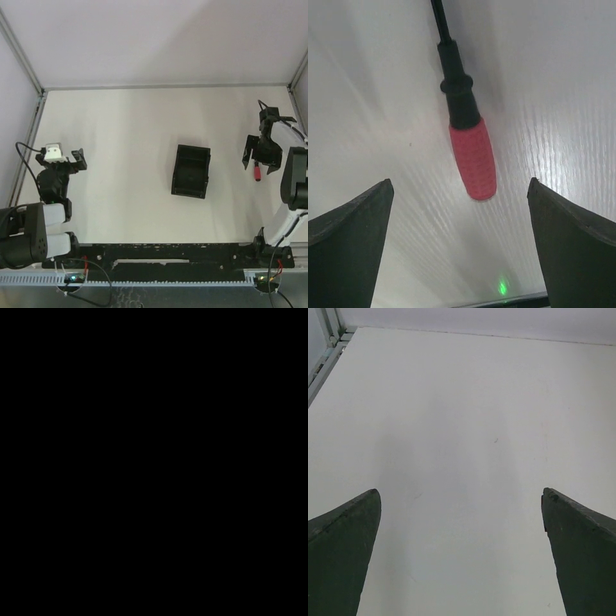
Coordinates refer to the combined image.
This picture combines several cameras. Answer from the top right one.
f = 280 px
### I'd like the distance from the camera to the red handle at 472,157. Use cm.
15.6 cm

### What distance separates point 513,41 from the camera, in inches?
5.0 in

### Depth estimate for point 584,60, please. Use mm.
136 mm

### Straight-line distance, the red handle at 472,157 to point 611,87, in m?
0.084 m

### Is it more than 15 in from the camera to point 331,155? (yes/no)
no

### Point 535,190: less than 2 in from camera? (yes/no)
no

